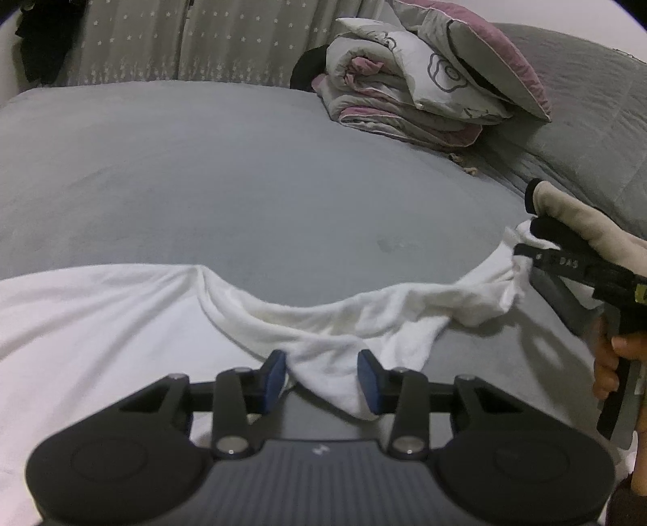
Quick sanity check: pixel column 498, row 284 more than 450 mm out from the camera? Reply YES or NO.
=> NO
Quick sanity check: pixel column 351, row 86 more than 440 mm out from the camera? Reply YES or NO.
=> YES
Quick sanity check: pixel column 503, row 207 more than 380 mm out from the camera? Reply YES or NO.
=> YES
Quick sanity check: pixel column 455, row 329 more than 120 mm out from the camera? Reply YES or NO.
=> YES
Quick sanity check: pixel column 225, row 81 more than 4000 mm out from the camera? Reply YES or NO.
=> NO
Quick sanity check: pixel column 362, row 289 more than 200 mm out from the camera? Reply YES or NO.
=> YES
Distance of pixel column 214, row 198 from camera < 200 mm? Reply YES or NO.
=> NO
